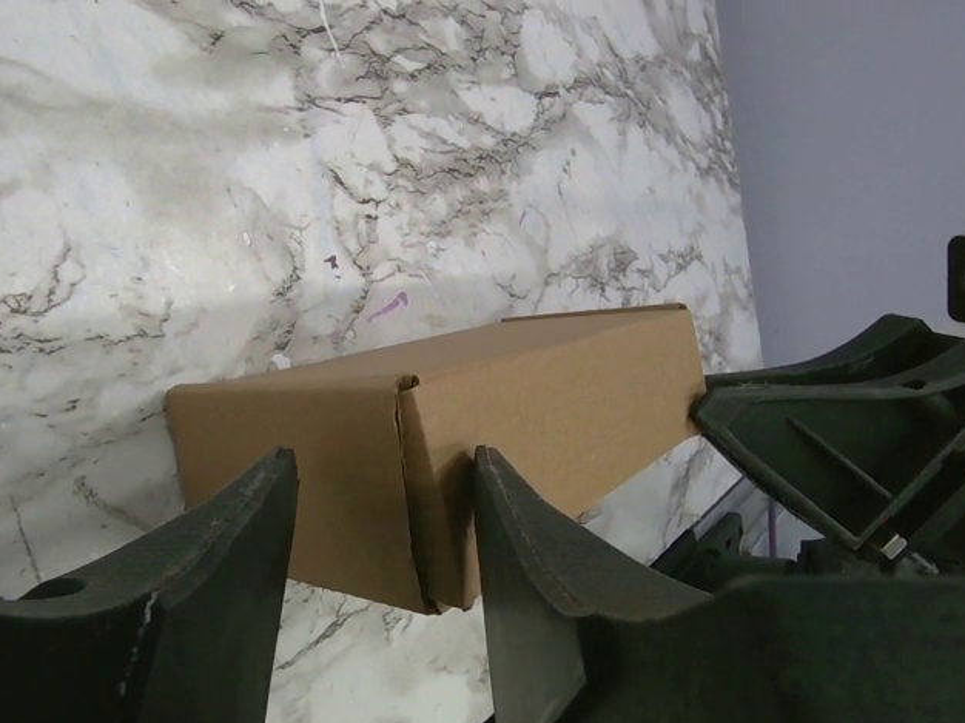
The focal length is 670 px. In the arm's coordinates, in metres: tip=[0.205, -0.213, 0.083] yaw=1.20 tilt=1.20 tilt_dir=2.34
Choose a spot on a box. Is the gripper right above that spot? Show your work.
Box: at (568, 389)
Going straight down, the gripper lands at: (380, 462)
Offset right in the image ~ 0.060 m
Offset up in the image ~ 0.020 m
Image right, in the arm's axes = (cos(yaw), sin(yaw)) = (cos(1.20), sin(1.20)) = (0.362, 0.932)
Image up, in the arm's axes = (-sin(yaw), cos(yaw)) = (-0.932, 0.362)
Move = offset right * image right + offset up * image up = 0.060 * (0.362, 0.932) + 0.020 * (-0.932, 0.362) = (0.003, 0.063) m
Target = tip + move = (0.205, -0.213) + (0.003, 0.063) = (0.208, -0.150) m
Distance to move = sqrt(0.003**2 + 0.063**2) = 0.063 m
Lined up (within 0.02 m)? 0.063 >= 0.02, so no
